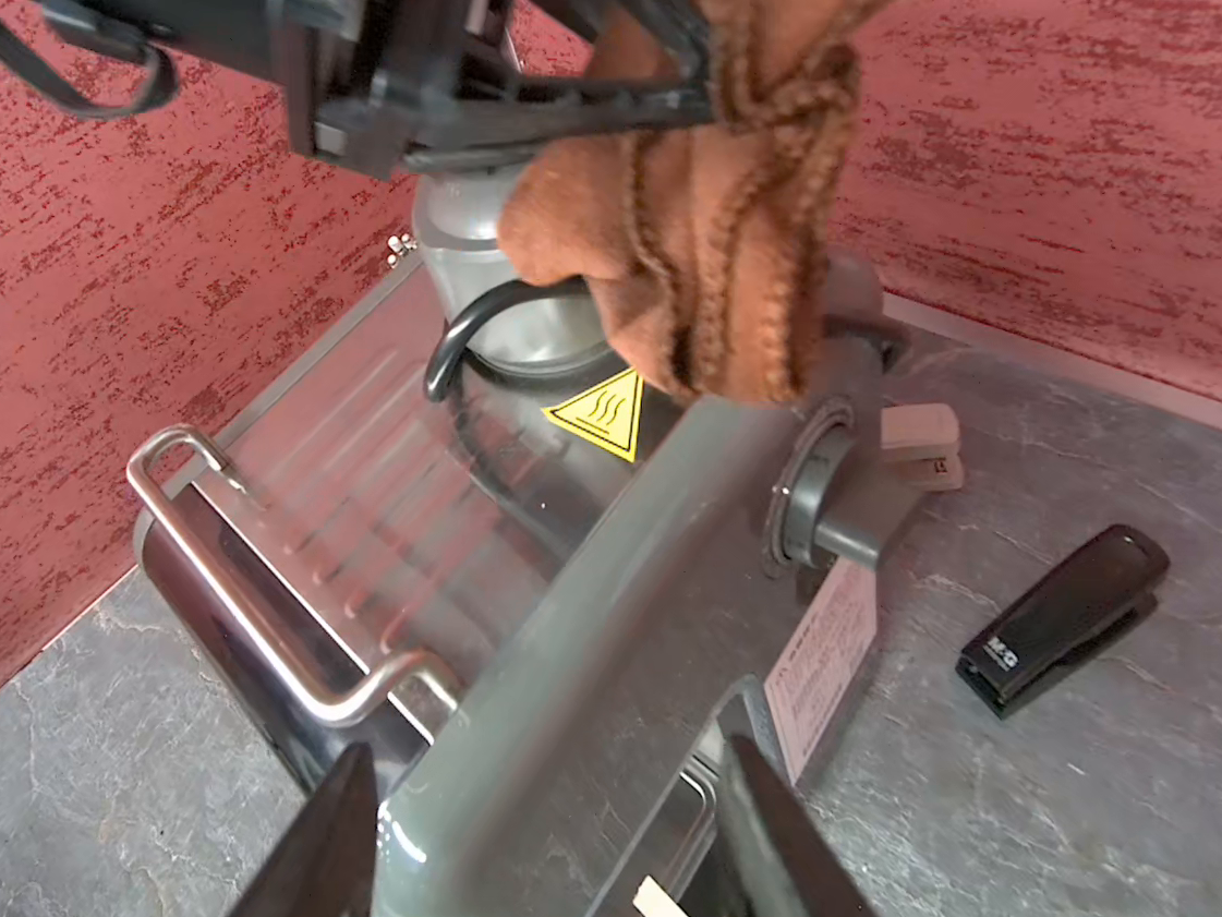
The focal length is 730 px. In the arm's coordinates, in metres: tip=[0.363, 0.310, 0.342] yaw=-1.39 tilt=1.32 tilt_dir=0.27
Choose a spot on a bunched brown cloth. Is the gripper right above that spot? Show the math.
Bunched brown cloth: at (726, 216)
Going straight down, the gripper lands: below the picture
Error right in the picture ≈ 0.044 m
Error up in the picture ≈ 0.110 m
Picture right, in the arm's axes = (cos(yaw), sin(yaw)) = (cos(-1.39), sin(-1.39)) = (0.180, -0.984)
Picture up, in the arm's axes = (-sin(yaw), cos(yaw)) = (0.984, 0.180)
Move = error right × picture right + error up × picture up = 0.044 × (0.180, -0.984) + 0.110 × (0.984, 0.180) = (0.116, -0.023) m
New position = tip + move = (0.363, 0.310) + (0.116, -0.023) = (0.479, 0.287) m
Length of the move = √(0.116² + (-0.023)²) = 0.118 m
Lined up (within 0.02 m)? 0.118 ≥ 0.02, so no
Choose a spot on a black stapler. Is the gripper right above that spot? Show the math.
Black stapler: at (1064, 625)
Going straight down, the gripper lands: below the picture
Error right in the picture ≈ 0.167 m
Error up in the picture ≈ 0.149 m
Picture right, in the arm's axes = (cos(yaw), sin(yaw)) = (cos(-1.39), sin(-1.39)) = (0.180, -0.984)
Picture up, in the arm's axes = (-sin(yaw), cos(yaw)) = (0.984, 0.180)
Move = error right × picture right + error up × picture up = 0.167 × (0.180, -0.984) + 0.149 × (0.984, 0.180) = (0.177, -0.138) m
New position = tip + move = (0.363, 0.310) + (0.177, -0.138) = (0.540, 0.172) m
Length of the move = √(0.177² + (-0.138)²) = 0.224 m
Lined up (within 0.02 m)? 0.224 ≥ 0.02, so no
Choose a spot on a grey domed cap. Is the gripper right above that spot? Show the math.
Grey domed cap: at (462, 204)
Going straight down, the gripper lands: below the picture
Error right in the picture ≈ -0.022 m
Error up in the picture ≈ 0.143 m
Picture right, in the arm's axes = (cos(yaw), sin(yaw)) = (cos(-1.39), sin(-1.39)) = (0.180, -0.984)
Picture up, in the arm's axes = (-sin(yaw), cos(yaw)) = (0.984, 0.180)
Move = error right × picture right + error up × picture up = -0.022 × (0.180, -0.984) + 0.143 × (0.984, 0.180) = (0.137, 0.047) m
New position = tip + move = (0.363, 0.310) + (0.137, 0.047) = (0.500, 0.357) m
Length of the move = √(0.137² + 0.047²) = 0.145 m
Lined up (within 0.02 m)? 0.145 ≥ 0.02, so no
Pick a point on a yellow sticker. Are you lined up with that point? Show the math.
Yellow sticker: at (601, 414)
Going straight down, the gripper lands: below the picture
Error right in the picture ≈ 0.001 m
Error up in the picture ≈ 0.108 m
Picture right, in the arm's axes = (cos(yaw), sin(yaw)) = (cos(-1.39), sin(-1.39)) = (0.180, -0.984)
Picture up, in the arm's axes = (-sin(yaw), cos(yaw)) = (0.984, 0.180)
Move = error right × picture right + error up × picture up = 0.001 × (0.180, -0.984) + 0.108 × (0.984, 0.180) = (0.106, 0.018) m
New position = tip + move = (0.363, 0.310) + (0.106, 0.018) = (0.469, 0.328) m
Length of the move = √(0.106² + 0.018²) = 0.108 m
Lined up (within 0.02 m)? 0.108 ≥ 0.02, so no
